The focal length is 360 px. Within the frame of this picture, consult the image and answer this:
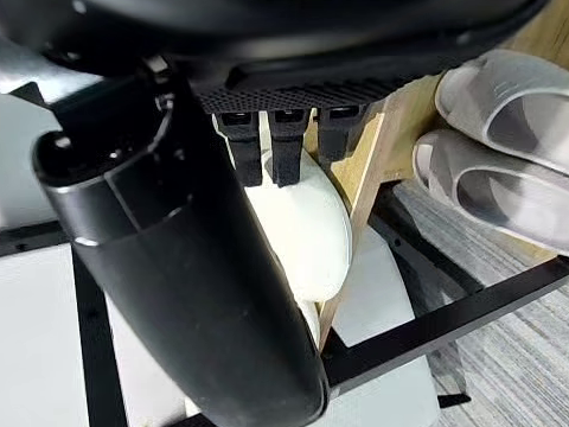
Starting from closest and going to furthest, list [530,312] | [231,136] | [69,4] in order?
1. [69,4]
2. [231,136]
3. [530,312]

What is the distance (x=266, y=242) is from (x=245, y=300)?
0.013m

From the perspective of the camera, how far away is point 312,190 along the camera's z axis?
0.634ft

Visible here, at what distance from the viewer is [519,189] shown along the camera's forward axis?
1.406ft

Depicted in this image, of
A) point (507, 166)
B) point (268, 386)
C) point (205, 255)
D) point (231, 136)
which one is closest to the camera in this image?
point (205, 255)

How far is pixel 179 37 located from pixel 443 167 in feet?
1.550

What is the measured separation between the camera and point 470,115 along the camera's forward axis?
421 mm

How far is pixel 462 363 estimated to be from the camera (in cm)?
91.5

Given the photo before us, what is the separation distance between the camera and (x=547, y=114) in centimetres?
39.4

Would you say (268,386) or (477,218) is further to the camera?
(477,218)

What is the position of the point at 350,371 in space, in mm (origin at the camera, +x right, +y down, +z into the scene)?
(51, 127, 299)

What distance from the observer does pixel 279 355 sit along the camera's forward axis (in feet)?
0.258

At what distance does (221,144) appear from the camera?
0.063 metres

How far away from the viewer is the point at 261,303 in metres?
0.071

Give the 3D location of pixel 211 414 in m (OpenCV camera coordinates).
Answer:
(-0.018, 0.048, 0.086)

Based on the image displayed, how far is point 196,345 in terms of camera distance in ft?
0.227

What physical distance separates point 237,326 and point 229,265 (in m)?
0.014

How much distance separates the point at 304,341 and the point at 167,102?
0.203ft

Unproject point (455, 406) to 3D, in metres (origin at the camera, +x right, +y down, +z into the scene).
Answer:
(0.383, 0.435, 0.870)

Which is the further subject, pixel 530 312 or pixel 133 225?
pixel 530 312

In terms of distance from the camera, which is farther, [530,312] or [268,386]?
[530,312]

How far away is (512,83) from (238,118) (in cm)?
38.2
